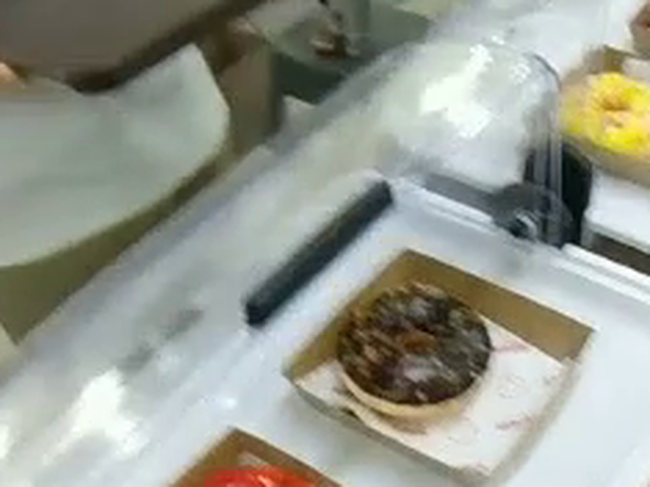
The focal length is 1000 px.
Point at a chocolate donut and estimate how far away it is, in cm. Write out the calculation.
Position in the image: (416, 350)
Endpoints: (350, 321), (476, 384)
Apparent span = √((476 − 350)² + (384 − 321)²) = 141 px
Actual span ≈ 8.4 cm
Depth = focal length × actual span / apparent span = 1000 × 8.4 / 141 = 59.6 cm
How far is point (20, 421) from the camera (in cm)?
40.4
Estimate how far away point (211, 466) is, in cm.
54.4
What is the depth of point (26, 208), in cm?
87.9
